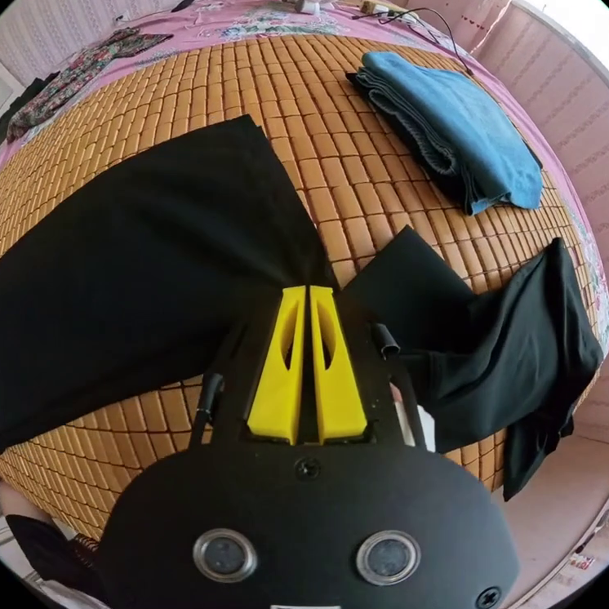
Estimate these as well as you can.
Tell me the distance from the viewpoint to the point at (140, 139). Use cm. A rough figure will do. Spell it out.
=> twenty centimetres
How far off is the point at (422, 113) from whoever took this picture? Use cm. A rough figure will do. Spell it out.
=> seventeen centimetres
distance camera the point at (173, 446)
Use cm. A rough figure will do. Spell it out.
=> sixteen centimetres
Depth to the point at (419, 342), please. Use cm. A rough figure will do. Spell it out.
=> seventeen centimetres
